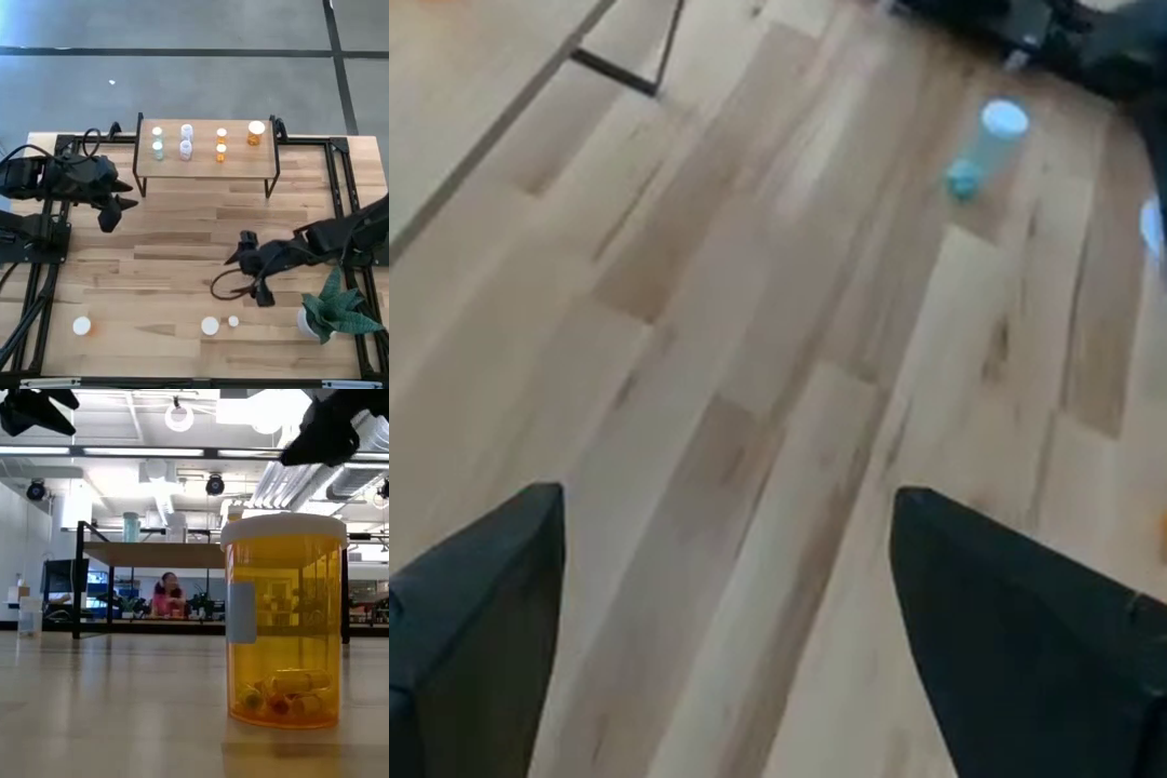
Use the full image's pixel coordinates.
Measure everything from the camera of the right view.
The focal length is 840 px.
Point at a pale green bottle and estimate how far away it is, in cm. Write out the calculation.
Pixel: (990, 143)
Endpoints: (959, 201), (1014, 104)
Size in pixels = sqrt((1014 - 959)^2 + (201 - 104)^2) = 112 px
Real size ≈ 6.9 cm
Distance from the camera = focal length * real size / size in pixels = 840 * 6.9 / 112 = 51.8 cm
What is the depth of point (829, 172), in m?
0.535
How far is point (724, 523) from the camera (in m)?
0.401
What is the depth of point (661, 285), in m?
0.463
